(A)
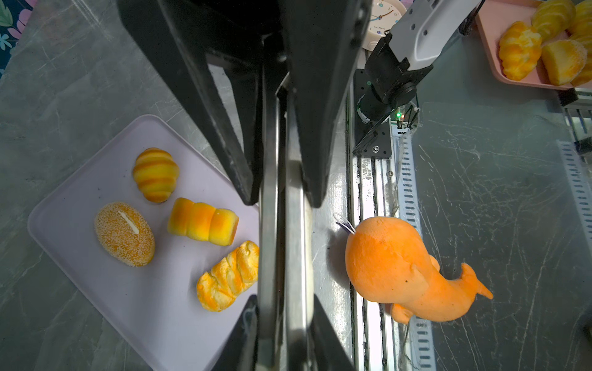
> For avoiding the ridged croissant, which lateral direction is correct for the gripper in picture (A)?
Right.
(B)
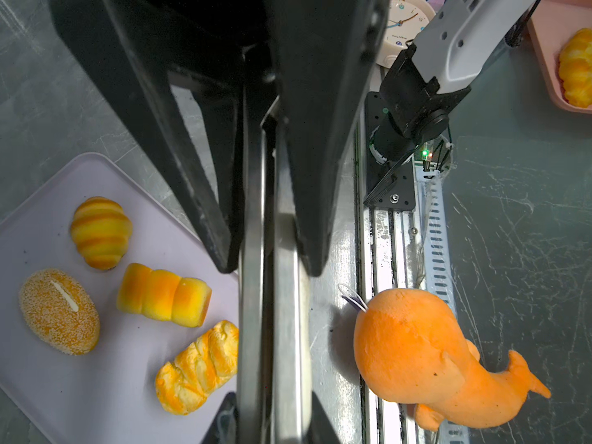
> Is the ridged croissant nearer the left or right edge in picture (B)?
Left.
